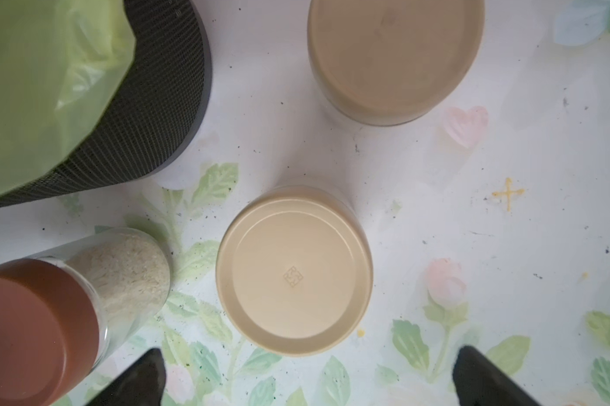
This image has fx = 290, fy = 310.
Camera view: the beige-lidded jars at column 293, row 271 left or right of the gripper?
Pretty sure it's left.

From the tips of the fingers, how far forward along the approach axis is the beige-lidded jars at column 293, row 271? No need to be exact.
Close to 0.06 metres.

